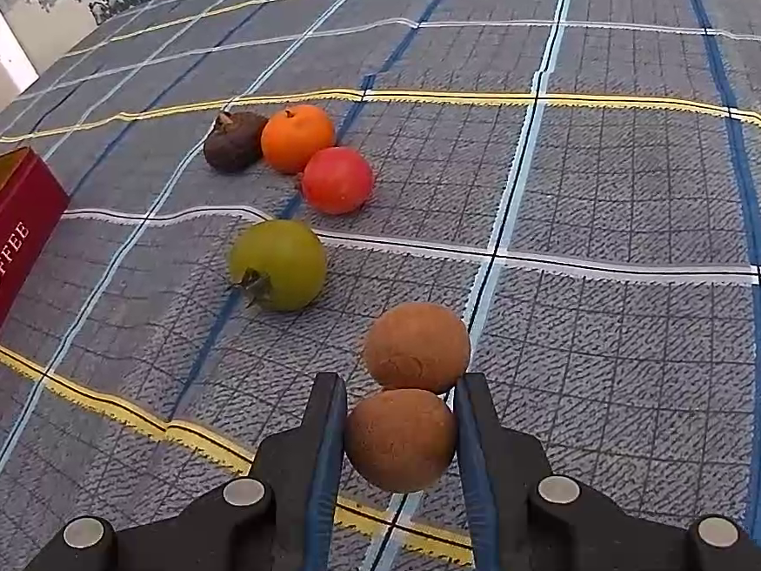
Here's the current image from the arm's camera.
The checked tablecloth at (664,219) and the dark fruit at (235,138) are 220 millimetres apart.
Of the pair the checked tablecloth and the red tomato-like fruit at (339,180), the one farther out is the red tomato-like fruit.
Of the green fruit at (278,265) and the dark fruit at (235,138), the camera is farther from the dark fruit.
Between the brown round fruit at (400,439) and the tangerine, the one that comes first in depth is the brown round fruit.
